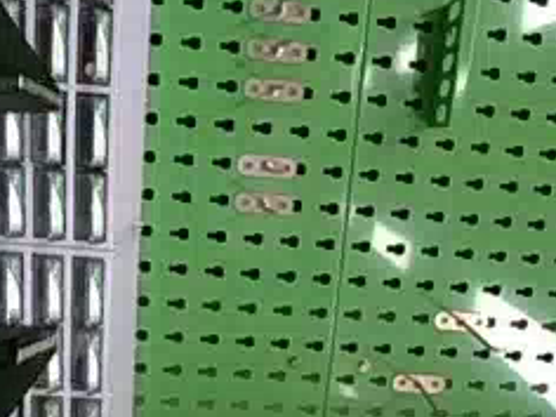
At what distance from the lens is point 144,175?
74.5cm

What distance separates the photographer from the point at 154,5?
711 mm

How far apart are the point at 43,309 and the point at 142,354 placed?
0.762 ft

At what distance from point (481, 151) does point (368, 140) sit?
0.176 m

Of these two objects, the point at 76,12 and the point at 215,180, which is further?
the point at 215,180

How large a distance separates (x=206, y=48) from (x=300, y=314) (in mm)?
422

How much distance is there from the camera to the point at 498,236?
2.598ft

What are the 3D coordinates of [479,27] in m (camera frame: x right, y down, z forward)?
(0.293, -0.264, 0.743)

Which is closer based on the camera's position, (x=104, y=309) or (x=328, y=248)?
(x=104, y=309)

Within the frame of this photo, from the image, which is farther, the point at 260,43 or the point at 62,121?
the point at 260,43

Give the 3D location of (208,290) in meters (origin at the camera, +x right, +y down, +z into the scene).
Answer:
(-0.107, 0.127, 0.778)

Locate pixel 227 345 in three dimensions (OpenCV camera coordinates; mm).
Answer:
(-80, 215, 794)

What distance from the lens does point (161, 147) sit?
0.740 meters

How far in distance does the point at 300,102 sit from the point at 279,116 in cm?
3.7

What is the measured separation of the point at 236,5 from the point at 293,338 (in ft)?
1.664

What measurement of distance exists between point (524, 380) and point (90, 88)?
2.600 ft

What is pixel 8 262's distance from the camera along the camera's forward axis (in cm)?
57.4

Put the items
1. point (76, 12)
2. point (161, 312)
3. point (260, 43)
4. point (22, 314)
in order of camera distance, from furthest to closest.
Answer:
point (161, 312), point (260, 43), point (22, 314), point (76, 12)

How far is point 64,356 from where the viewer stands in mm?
595

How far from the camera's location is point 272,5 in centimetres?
71.9

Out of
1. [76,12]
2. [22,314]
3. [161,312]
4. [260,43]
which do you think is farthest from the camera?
[161,312]

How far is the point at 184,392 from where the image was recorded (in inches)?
31.56

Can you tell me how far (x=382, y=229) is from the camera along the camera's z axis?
0.779m
